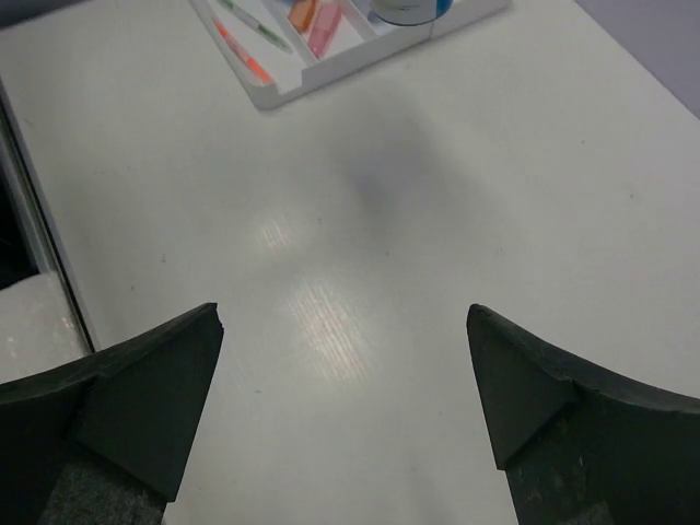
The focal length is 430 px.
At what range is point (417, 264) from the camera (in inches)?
16.86

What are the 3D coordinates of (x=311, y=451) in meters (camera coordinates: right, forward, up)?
(-0.041, 0.364, -0.163)

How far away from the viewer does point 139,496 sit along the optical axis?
95 mm

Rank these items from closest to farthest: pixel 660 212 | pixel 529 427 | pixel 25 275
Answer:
pixel 529 427 < pixel 25 275 < pixel 660 212

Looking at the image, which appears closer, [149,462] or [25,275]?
[149,462]

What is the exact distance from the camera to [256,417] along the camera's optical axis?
0.373m

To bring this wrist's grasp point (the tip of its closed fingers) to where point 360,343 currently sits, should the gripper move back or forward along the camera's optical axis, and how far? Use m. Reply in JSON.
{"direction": "forward", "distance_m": 0.249}

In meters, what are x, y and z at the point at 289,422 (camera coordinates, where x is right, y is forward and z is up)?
(-0.061, 0.372, -0.142)

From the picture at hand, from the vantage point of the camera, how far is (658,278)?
0.429 m

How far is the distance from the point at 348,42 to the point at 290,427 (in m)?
0.445

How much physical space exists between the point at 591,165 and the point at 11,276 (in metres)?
0.608

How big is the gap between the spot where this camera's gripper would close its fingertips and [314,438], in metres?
0.259

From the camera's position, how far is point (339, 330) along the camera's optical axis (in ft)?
1.320

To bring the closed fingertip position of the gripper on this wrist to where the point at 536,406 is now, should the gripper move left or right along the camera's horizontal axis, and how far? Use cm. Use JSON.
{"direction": "right", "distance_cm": 4.3}

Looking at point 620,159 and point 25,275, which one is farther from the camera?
point 620,159

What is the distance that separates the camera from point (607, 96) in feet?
1.683

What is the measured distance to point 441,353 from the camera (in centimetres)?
39.7

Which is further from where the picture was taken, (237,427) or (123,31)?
(123,31)

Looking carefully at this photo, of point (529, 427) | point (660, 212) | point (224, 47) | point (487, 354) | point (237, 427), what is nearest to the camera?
point (529, 427)

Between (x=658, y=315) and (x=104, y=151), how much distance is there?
60.1 centimetres

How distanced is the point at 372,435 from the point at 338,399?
0.042m

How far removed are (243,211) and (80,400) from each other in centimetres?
38.3

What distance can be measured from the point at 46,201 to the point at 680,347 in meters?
0.651

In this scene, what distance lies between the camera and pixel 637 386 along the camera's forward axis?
0.079 metres

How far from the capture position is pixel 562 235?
444 mm

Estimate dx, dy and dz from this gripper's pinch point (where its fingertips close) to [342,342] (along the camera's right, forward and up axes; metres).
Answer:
(-0.010, 0.249, -0.058)

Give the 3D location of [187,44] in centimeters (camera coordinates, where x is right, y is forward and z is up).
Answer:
(-21.3, 52.7, 26.7)
